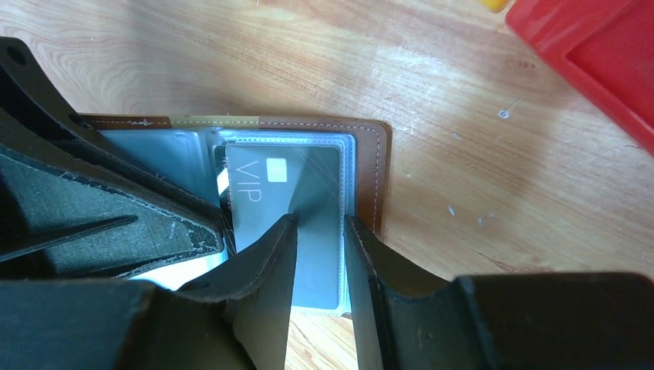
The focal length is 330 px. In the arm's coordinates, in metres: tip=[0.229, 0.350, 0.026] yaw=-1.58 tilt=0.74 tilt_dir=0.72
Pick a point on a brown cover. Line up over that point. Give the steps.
Brown cover: at (371, 134)
Where the gripper would land: (314, 220)
Offset right in the picture: about 0.024 m
Offset up in the picture: about 0.041 m
Picture right, in the arm's axes = (cos(yaw), sin(yaw)) = (cos(-1.58), sin(-1.58)) = (-0.009, -1.000)
Picture up, in the arm's axes = (-sin(yaw), cos(yaw)) = (1.000, -0.009)
Move = offset right * picture right + offset up * picture up = 0.024 * (-0.009, -1.000) + 0.041 * (1.000, -0.009) = (0.041, -0.024) m
New position = tip + move = (0.229, 0.350) + (0.041, -0.024) = (0.270, 0.326) m
Length of the move = sqrt(0.041^2 + (-0.024)^2) = 0.048 m
Already lined up (within 0.02 m)? 0.048 >= 0.02, so no
